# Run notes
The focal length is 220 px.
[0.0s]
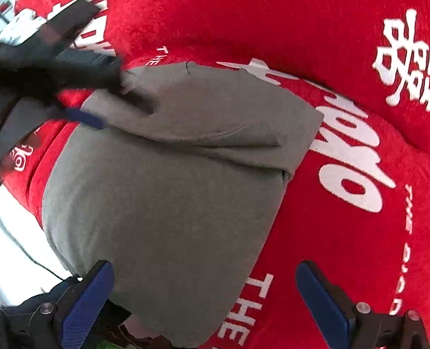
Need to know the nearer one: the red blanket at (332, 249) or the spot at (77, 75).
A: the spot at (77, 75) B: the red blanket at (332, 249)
A
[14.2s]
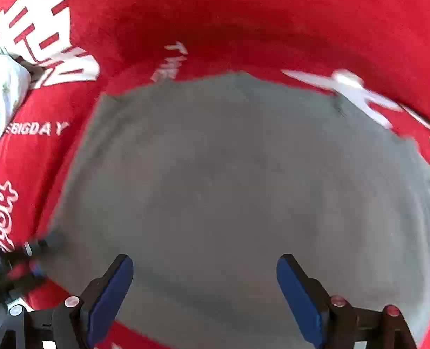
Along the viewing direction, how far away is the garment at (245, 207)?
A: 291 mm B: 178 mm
B
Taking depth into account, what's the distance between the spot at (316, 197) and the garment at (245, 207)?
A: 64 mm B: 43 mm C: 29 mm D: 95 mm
A
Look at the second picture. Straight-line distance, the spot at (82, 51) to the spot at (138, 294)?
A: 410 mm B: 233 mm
A
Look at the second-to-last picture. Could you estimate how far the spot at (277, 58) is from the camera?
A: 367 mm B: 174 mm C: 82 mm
A
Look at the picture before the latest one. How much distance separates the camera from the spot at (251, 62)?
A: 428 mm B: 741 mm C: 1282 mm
A
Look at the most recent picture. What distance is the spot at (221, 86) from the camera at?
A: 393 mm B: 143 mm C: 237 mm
C
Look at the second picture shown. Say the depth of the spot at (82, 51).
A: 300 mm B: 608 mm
A
